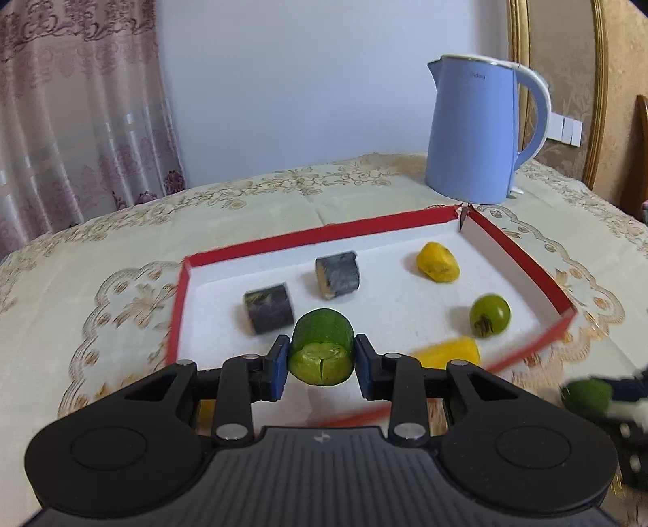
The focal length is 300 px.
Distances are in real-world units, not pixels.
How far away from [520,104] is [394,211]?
72.4cm

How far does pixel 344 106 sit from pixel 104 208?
0.92 meters

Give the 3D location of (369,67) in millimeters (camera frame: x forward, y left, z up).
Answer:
(904, -173, 726)

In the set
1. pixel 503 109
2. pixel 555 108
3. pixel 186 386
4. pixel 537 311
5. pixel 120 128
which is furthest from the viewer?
pixel 120 128

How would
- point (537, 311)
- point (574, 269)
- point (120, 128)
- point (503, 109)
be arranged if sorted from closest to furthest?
point (537, 311) < point (574, 269) < point (503, 109) < point (120, 128)

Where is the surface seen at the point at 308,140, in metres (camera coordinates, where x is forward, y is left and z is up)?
(1.095, 0.050, 0.495)

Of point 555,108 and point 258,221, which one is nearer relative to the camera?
point 258,221

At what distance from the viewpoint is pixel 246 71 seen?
0.93 meters

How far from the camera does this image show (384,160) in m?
0.58

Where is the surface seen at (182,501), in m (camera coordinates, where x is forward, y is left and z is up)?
(0.038, 0.025, -0.042)

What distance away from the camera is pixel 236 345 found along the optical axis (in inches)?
9.09

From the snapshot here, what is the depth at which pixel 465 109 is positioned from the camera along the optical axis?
366 mm

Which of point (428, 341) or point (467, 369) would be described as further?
point (428, 341)

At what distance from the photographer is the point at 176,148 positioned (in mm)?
1110

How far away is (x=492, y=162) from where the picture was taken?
39.4cm

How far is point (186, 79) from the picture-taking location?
36.90 inches

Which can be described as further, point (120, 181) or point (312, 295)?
point (120, 181)

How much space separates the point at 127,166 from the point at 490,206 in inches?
45.33

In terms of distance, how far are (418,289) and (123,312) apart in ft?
0.98

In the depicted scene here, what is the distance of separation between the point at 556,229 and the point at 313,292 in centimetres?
38.5

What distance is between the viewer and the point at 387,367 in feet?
0.33

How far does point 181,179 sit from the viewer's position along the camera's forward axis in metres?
1.18

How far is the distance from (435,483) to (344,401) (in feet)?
0.49
